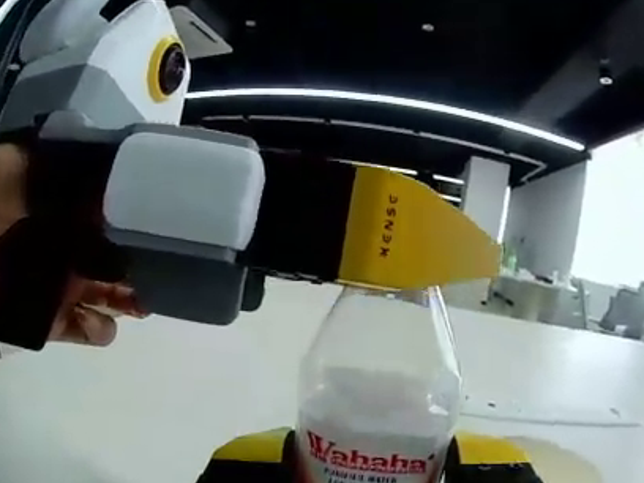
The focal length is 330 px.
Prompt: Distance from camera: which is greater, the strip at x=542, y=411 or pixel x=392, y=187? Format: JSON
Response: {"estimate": "strip at x=542, y=411"}

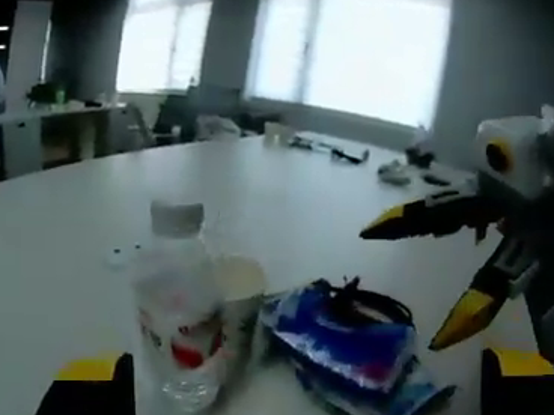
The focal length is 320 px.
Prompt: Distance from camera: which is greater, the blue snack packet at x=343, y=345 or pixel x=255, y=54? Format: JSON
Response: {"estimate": "pixel x=255, y=54"}

